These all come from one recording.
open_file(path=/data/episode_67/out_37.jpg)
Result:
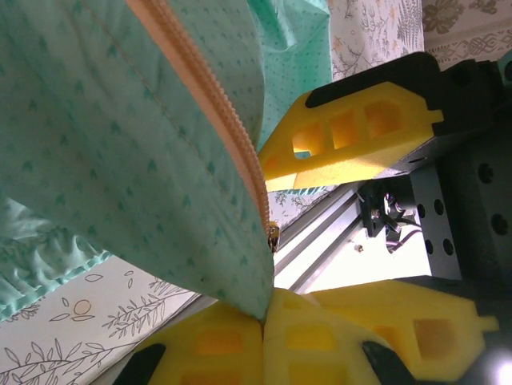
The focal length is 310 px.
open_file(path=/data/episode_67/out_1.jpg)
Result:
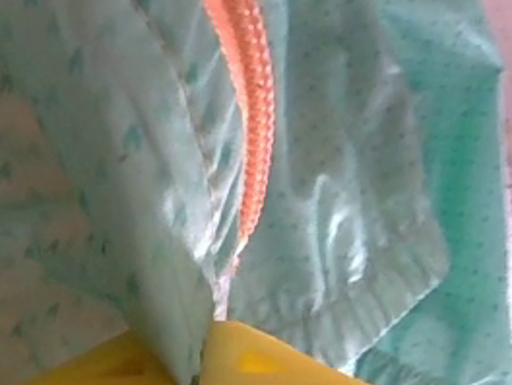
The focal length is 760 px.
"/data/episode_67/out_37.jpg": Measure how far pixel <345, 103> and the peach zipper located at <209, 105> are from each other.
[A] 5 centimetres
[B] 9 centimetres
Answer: [A] 5 centimetres
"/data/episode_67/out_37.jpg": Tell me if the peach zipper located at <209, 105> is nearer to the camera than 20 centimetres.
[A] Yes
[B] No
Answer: [A] Yes
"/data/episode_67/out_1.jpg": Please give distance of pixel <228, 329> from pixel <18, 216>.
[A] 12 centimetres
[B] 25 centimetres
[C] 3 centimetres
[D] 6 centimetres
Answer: [D] 6 centimetres
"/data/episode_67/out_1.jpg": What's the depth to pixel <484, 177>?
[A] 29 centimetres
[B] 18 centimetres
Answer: [A] 29 centimetres
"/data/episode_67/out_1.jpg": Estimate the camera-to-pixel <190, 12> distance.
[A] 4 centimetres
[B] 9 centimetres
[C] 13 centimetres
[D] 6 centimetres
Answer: [B] 9 centimetres
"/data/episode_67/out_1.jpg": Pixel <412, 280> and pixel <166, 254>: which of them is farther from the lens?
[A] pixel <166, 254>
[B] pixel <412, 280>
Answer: [B] pixel <412, 280>
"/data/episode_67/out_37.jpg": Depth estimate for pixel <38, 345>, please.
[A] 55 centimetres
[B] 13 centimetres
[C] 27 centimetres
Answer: [B] 13 centimetres
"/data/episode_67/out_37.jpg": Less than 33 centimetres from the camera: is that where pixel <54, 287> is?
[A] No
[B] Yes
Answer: [B] Yes
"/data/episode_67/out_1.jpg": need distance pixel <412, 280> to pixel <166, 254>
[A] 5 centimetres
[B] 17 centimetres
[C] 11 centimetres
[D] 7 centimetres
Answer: [B] 17 centimetres
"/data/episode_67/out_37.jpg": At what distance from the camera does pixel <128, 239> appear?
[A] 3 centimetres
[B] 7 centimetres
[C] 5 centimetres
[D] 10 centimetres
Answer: [B] 7 centimetres
